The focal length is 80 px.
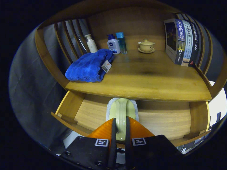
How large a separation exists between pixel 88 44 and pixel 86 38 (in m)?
0.044

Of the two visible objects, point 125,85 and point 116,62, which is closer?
point 125,85

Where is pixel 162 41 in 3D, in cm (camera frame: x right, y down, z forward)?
(26.2, -28.4, 29.7)

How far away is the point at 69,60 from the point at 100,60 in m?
0.174

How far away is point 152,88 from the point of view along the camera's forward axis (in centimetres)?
17.9

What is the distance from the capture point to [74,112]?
31.3 centimetres

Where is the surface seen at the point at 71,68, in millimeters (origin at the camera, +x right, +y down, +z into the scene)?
(-165, -76, 263)

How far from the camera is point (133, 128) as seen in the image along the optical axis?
0.286 feet

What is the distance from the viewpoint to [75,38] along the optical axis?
0.293 m

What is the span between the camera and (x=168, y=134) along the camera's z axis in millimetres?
154

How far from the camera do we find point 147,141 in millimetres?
49

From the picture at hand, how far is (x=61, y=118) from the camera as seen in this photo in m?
0.226

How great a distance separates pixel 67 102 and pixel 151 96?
31.5cm

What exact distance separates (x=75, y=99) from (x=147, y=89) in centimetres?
30.7

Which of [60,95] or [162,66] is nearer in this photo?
[162,66]

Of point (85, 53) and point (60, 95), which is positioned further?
point (60, 95)

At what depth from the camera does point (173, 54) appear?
21.8 cm
